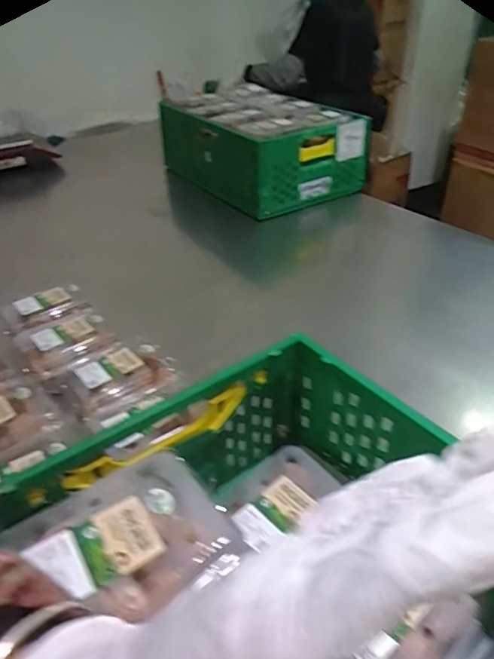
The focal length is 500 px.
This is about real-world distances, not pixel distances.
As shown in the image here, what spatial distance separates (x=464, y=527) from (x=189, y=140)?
145.3 cm

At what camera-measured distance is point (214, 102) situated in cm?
151.6

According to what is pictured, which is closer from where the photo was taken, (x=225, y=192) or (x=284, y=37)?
(x=225, y=192)

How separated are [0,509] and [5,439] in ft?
0.902

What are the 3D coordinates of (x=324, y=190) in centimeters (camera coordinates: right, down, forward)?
(21.7, -39.1, 140.6)

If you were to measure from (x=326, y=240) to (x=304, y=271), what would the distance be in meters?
0.111

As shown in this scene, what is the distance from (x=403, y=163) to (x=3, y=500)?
2.566 m

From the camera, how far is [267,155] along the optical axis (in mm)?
1220

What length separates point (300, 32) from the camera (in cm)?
189.3

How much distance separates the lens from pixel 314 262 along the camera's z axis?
59.24 inches

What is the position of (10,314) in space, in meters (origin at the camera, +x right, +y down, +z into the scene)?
(-0.461, -0.030, 0.971)

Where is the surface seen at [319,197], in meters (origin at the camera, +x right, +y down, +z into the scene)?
(0.206, -0.373, 1.418)

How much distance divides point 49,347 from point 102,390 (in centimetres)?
15.4

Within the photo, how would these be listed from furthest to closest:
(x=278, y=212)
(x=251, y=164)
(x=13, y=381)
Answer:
1. (x=278, y=212)
2. (x=251, y=164)
3. (x=13, y=381)

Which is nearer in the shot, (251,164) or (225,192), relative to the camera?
(251,164)

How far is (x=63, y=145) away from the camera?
179.0 centimetres

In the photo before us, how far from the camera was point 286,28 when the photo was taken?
1.902 metres

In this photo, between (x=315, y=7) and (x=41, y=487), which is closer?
(x=41, y=487)

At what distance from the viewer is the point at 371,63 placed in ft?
6.870

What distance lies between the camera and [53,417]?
27.77 inches

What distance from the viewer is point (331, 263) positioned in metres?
1.515

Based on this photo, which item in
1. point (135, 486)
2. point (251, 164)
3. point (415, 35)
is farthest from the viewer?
point (415, 35)

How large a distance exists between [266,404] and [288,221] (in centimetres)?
88.1
